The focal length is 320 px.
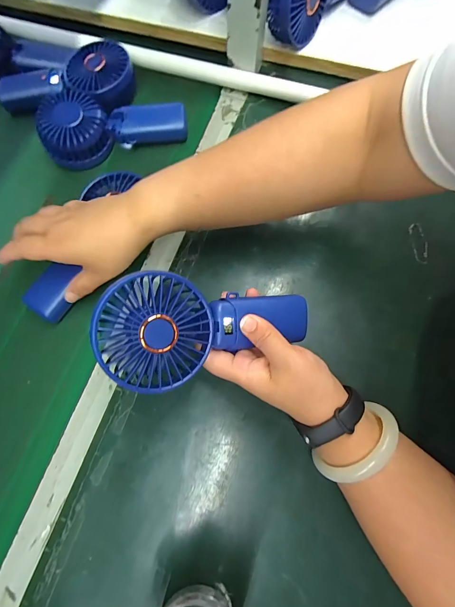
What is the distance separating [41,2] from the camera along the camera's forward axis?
48.6 centimetres

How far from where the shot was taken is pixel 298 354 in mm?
244

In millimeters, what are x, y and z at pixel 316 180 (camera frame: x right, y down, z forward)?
(74, -102, 280)

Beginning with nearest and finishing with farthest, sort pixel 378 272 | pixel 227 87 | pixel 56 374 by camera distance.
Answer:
pixel 56 374
pixel 378 272
pixel 227 87

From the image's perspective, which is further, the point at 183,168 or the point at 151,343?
the point at 183,168

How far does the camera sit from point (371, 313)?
0.350 meters

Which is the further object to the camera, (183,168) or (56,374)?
(56,374)

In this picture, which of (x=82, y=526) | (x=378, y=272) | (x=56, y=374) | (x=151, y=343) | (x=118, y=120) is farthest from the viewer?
(x=118, y=120)

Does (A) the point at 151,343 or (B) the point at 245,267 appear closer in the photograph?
(A) the point at 151,343

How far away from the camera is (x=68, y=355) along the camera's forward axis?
1.095 ft

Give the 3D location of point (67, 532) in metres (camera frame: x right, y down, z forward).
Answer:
(-0.143, 0.205, 0.260)

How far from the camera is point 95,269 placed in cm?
29.8

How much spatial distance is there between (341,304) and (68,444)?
315mm

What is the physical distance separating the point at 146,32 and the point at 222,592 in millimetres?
680

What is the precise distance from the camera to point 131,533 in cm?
26.9

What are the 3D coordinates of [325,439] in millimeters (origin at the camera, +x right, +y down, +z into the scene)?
(77, 108, 246)

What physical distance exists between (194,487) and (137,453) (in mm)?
62

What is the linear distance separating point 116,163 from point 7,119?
0.168m

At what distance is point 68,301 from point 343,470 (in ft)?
0.988

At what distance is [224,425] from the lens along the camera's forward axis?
305 mm

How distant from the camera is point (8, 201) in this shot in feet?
1.323

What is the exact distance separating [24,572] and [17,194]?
0.417m

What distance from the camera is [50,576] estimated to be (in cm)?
24.6
